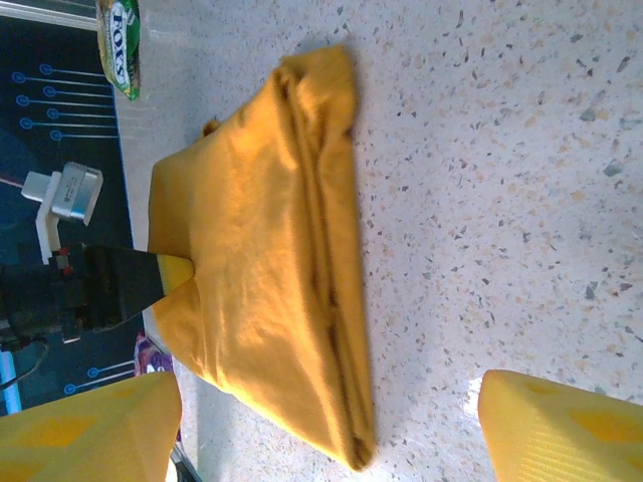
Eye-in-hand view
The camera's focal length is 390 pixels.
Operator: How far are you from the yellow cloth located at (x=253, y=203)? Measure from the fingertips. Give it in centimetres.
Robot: Roughly 17 cm
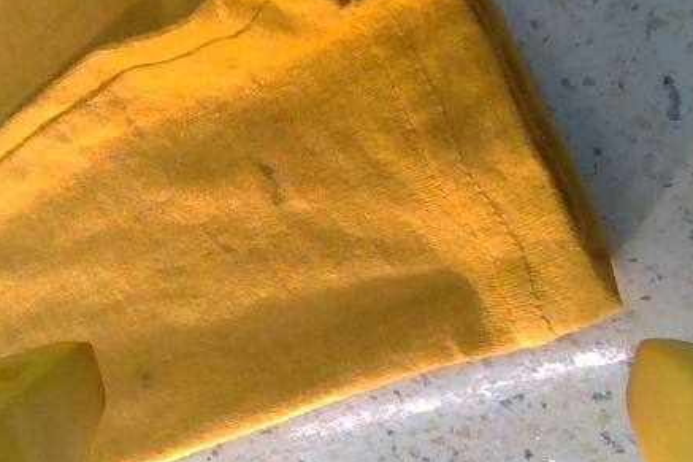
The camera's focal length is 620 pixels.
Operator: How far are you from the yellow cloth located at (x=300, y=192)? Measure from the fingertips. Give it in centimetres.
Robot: Roughly 5 cm
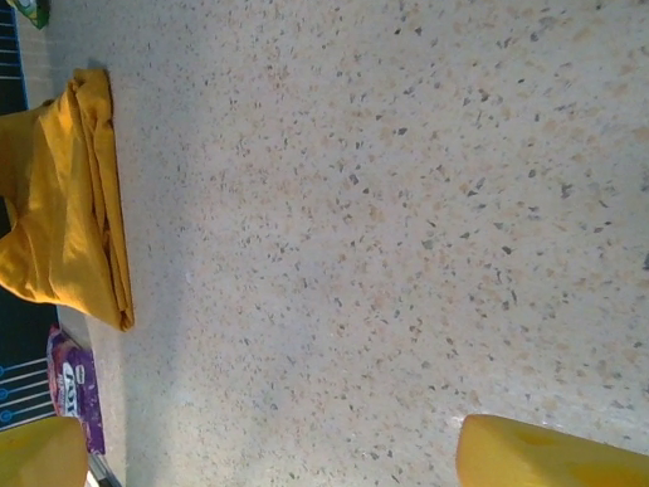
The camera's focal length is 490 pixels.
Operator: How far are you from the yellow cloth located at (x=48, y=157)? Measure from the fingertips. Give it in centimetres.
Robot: Roughly 44 cm
